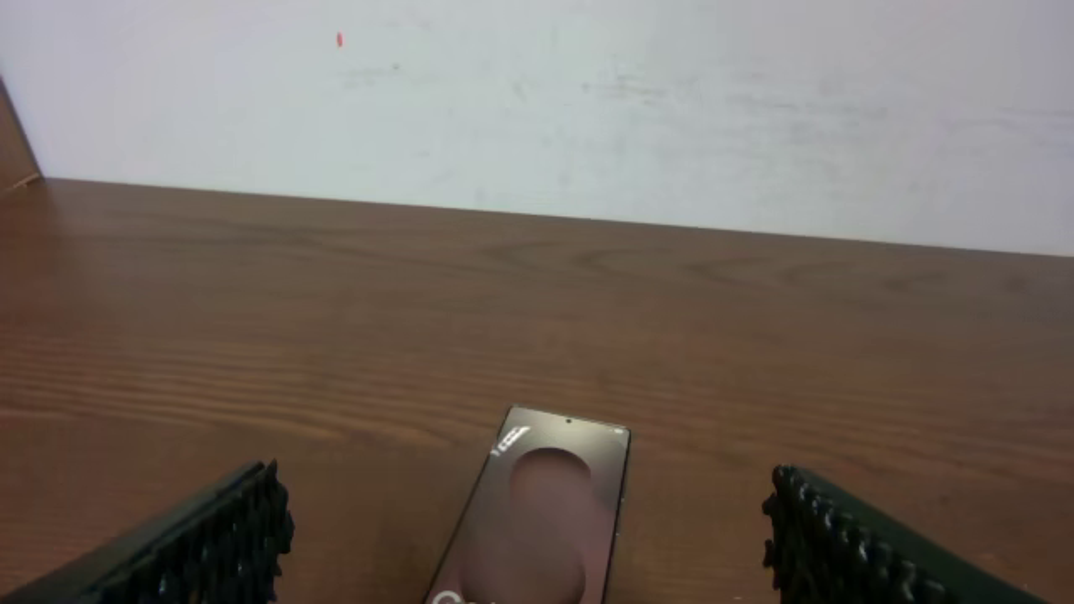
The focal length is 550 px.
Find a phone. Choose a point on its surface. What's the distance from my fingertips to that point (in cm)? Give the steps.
Where the fingertips would meet: at (535, 495), depth ≈ 9.5 cm
Phone: at (527, 556), depth ≈ 25.9 cm
Ahead = object depth - fingertip depth = 25.9 - 9.5 = 16.4 cm
Right of the fingertips ≈ -0.6 cm
Down from the fingertips ≈ 8.7 cm
Total distance = √(ahead² + right² + down²) = √(16.4² + (-0.6)² + 8.7²) = 18.6 cm
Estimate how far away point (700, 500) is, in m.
0.297
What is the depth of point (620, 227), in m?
0.597
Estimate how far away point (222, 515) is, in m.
0.076
